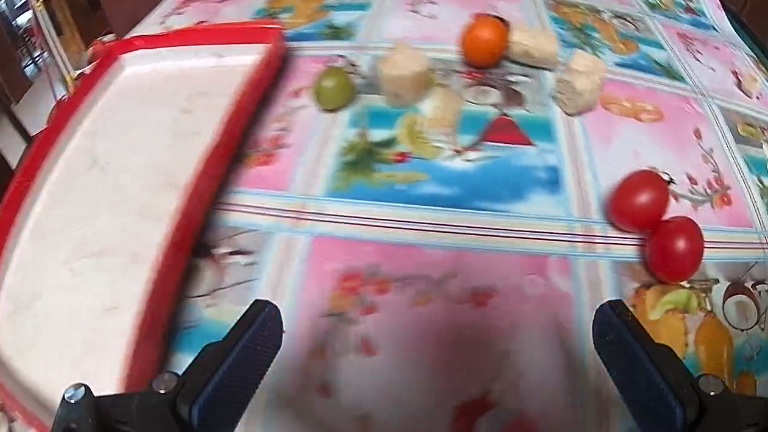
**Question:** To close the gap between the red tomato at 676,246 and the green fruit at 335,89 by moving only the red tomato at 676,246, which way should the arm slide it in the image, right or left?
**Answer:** left

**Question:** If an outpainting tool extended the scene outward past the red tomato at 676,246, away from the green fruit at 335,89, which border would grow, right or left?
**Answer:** right

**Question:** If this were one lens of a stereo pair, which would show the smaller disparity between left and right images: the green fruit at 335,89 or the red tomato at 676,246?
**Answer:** the green fruit

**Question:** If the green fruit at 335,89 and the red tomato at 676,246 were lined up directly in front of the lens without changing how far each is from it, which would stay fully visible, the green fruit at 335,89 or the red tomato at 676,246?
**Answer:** the red tomato

